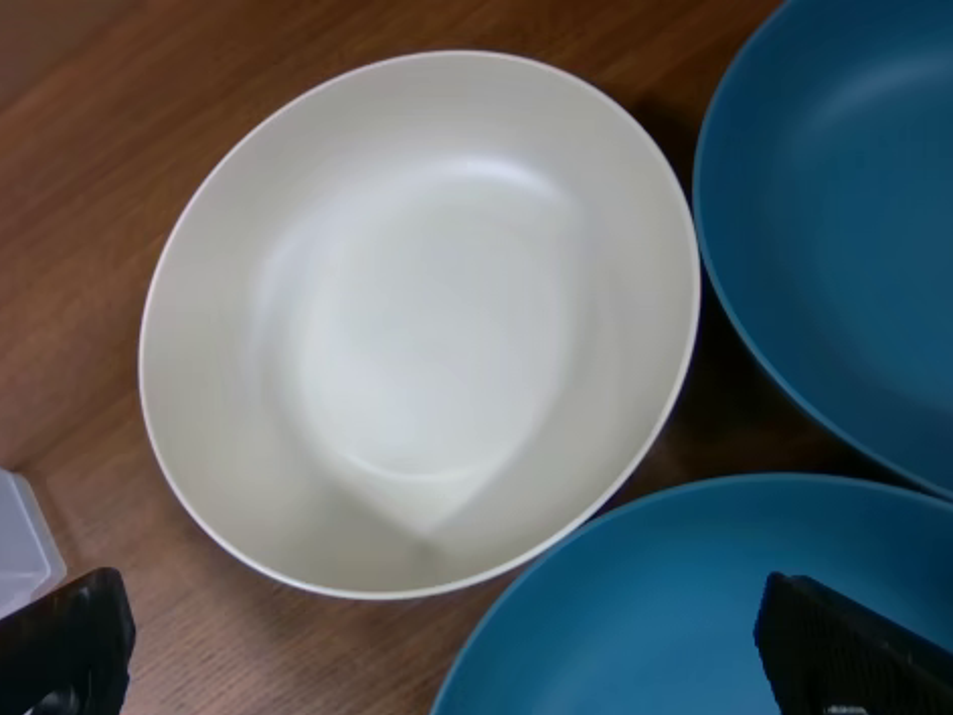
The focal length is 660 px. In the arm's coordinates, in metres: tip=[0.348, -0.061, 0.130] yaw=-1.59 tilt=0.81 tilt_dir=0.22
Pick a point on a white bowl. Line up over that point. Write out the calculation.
White bowl: at (423, 296)
Spot straight below the gripper: (550, 603)
Offset right in the picture: about -0.052 m
Offset up in the picture: about 0.121 m
Picture right, in the arm's axes = (cos(yaw), sin(yaw)) = (cos(-1.59), sin(-1.59)) = (-0.019, -1.000)
Picture up, in the arm's axes = (-sin(yaw), cos(yaw)) = (1.000, -0.019)
Move = offset right * picture right + offset up * picture up = -0.052 * (-0.019, -1.000) + 0.121 * (1.000, -0.019) = (0.122, 0.050) m
New position = tip + move = (0.348, -0.061) + (0.122, 0.050) = (0.470, -0.011) m
Length of the move = sqrt(0.122^2 + 0.050^2) = 0.132 m
Already lined up (within 0.02 m)? 0.132 >= 0.02, so no
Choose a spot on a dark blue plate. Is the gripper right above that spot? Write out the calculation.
Dark blue plate: at (614, 645)
Spot straight below the gripper: (550, 603)
Offset right in the picture: about 0.016 m
Offset up in the picture: about -0.012 m
Picture right, in the arm's axes = (cos(yaw), sin(yaw)) = (cos(-1.59), sin(-1.59)) = (-0.019, -1.000)
Picture up, in the arm's axes = (-sin(yaw), cos(yaw)) = (1.000, -0.019)
Move = offset right * picture right + offset up * picture up = 0.016 * (-0.019, -1.000) + (-0.012) * (1.000, -0.019) = (-0.012, -0.016) m
New position = tip + move = (0.348, -0.061) + (-0.012, -0.016) = (0.336, -0.077) m
Length of the move = sqrt((-0.012)^2 + (-0.016)^2) = 0.02000 m
Lined up (within 0.02 m)? 0.02000 >= 0.02, so no
